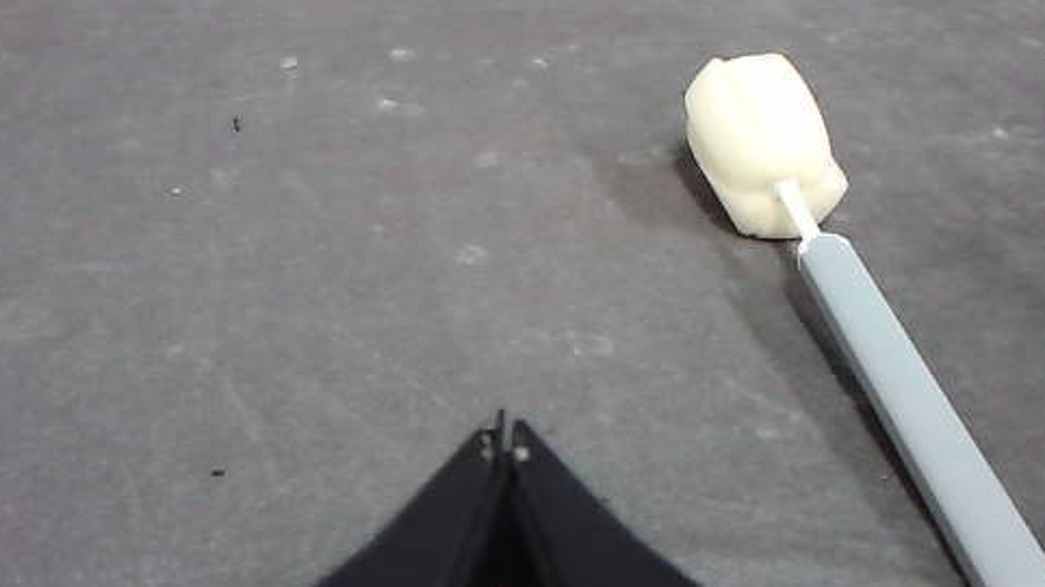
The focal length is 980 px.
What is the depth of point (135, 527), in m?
0.273
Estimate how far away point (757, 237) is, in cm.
40.4
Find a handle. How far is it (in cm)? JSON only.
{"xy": [1015, 579], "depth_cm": 24.5}
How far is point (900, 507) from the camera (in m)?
0.281
